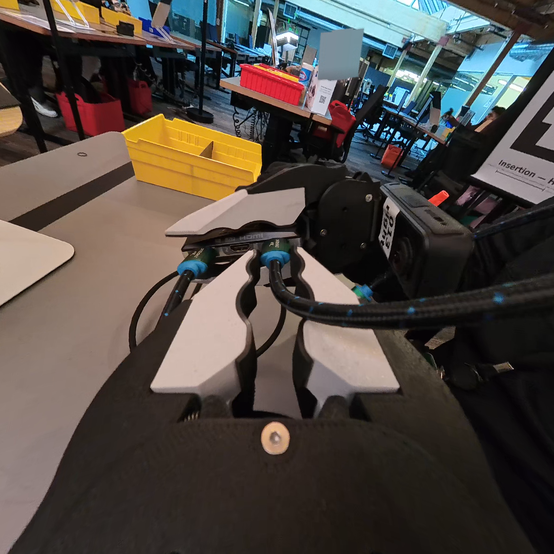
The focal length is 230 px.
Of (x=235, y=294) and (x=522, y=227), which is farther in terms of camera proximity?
(x=522, y=227)

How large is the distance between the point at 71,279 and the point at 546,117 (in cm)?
92.0

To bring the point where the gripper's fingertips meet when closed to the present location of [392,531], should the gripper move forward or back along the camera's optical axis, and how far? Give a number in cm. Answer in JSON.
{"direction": "back", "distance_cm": 11.4}

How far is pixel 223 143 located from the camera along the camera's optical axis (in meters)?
0.668

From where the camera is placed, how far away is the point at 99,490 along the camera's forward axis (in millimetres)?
42

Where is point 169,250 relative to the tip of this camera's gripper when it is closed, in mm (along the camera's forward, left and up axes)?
(275, 198, 33)

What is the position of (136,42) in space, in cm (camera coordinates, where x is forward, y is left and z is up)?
(211.9, 128.5, 213.7)

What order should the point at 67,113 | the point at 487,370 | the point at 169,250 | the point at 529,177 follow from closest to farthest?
the point at 487,370, the point at 169,250, the point at 529,177, the point at 67,113

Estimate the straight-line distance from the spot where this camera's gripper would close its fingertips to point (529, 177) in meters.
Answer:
0.696

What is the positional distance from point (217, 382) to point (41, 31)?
96.08 inches

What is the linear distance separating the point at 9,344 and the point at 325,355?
1.220 feet

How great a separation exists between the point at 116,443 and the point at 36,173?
0.675 metres

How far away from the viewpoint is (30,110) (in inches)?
68.70

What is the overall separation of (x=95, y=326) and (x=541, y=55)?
28.701 ft

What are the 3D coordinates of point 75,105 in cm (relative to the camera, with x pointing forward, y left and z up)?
(120.4, 104.2, 88.7)

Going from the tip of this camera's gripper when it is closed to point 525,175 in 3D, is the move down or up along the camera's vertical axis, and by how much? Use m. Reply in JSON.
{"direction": "up", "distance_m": 0.210}

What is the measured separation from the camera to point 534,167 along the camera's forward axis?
50.5cm

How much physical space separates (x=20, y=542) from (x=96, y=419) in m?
0.020

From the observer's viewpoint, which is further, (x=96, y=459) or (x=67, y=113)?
(x=67, y=113)

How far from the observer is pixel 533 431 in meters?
0.230

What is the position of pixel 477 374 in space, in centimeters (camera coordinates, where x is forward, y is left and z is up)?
(28.0, -24.1, -11.7)

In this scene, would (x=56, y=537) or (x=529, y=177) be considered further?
(x=529, y=177)

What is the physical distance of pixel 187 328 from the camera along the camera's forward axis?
0.080 meters

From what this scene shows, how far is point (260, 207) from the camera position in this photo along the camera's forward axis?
161 mm

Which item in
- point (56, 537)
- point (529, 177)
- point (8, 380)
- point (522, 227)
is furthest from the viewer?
point (529, 177)

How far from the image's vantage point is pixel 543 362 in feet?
0.800

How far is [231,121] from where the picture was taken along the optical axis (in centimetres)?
381.0
